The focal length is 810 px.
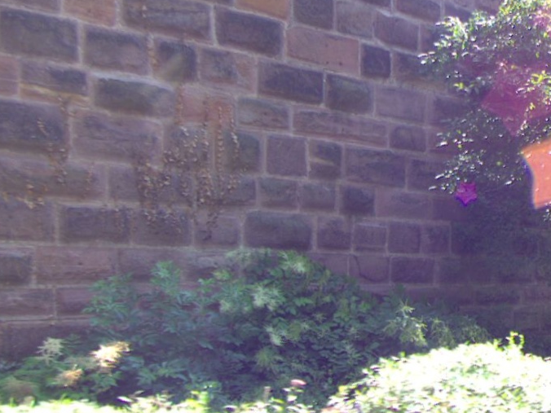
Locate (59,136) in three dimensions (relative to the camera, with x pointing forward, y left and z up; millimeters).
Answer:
(8225, 1999, 620)

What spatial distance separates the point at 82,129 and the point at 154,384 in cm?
260

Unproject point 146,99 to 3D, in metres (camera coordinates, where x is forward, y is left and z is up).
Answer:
(8.68, 1.27, 1.03)

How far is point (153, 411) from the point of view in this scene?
7.25 m

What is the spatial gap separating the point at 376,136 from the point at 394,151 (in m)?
0.32

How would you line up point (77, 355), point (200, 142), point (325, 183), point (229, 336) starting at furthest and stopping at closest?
point (325, 183), point (200, 142), point (229, 336), point (77, 355)

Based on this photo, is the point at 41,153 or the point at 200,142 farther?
the point at 200,142

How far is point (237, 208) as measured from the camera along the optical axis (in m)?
9.28

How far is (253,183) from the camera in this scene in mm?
9372

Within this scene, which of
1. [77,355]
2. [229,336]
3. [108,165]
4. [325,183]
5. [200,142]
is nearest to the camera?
[77,355]

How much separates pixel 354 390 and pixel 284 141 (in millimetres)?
3093

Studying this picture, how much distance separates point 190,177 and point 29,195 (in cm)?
165

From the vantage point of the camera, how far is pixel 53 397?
653 cm

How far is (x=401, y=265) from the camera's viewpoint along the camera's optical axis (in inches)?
413

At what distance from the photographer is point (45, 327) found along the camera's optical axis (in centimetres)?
811

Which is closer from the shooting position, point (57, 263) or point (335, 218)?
point (57, 263)

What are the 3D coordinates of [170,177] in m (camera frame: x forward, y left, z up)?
(8.84, 1.07, 0.27)

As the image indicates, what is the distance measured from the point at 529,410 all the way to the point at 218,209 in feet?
13.0

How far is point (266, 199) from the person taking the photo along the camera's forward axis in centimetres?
947

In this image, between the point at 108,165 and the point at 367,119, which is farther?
the point at 367,119

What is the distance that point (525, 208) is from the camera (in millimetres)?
10254

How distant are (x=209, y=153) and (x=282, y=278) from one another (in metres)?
1.53

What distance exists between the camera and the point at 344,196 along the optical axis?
1008 centimetres
